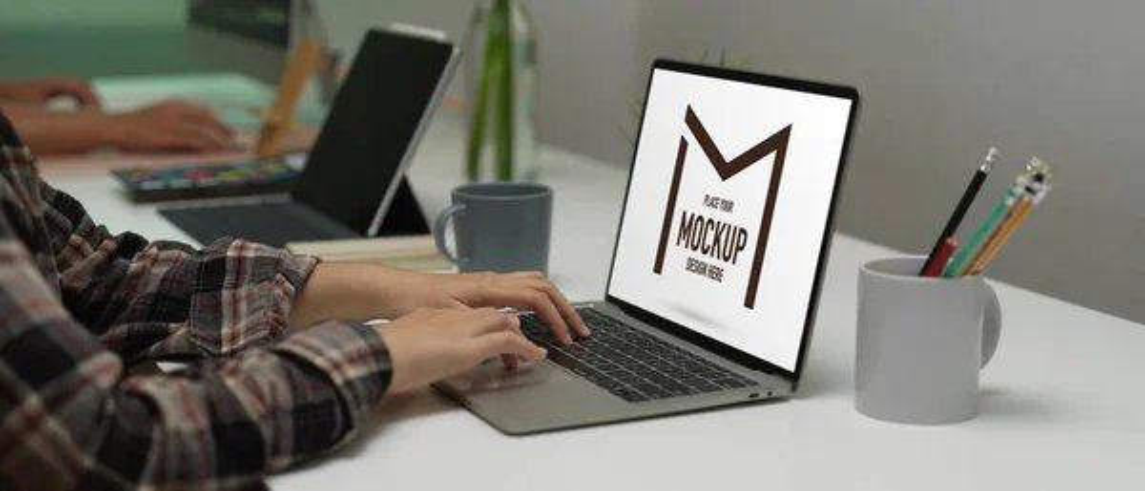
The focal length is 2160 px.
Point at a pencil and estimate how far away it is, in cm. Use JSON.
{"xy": [962, 207], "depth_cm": 143.5}
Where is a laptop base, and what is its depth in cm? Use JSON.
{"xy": [581, 396], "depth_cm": 146.0}
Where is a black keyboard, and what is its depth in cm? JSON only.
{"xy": [632, 362], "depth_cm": 154.0}
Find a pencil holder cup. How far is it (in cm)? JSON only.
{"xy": [922, 342], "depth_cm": 142.7}
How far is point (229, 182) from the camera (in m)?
2.312
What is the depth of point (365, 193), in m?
2.084
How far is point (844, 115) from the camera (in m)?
1.463
